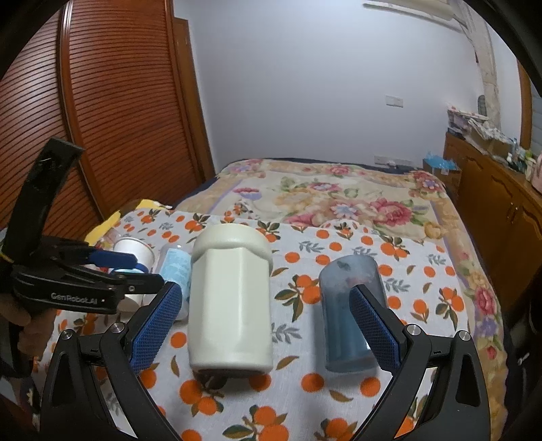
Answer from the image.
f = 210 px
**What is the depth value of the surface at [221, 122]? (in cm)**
205.9cm.

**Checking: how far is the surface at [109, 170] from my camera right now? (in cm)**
69.3cm.

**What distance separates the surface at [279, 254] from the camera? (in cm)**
29.4cm.

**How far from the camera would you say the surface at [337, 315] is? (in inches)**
6.2in.

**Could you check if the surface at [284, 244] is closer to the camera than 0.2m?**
No.

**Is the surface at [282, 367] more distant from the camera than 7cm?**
Yes.

